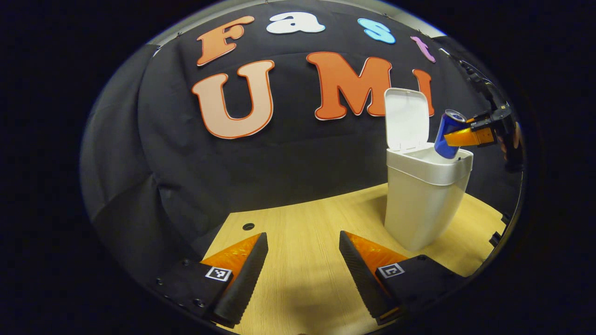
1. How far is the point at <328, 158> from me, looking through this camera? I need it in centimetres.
51.9
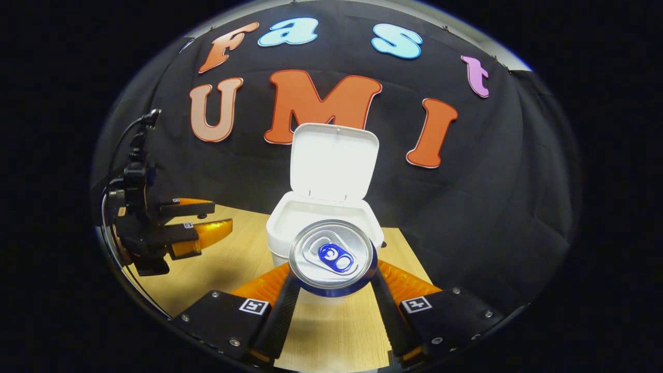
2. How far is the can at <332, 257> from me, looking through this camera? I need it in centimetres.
10.9
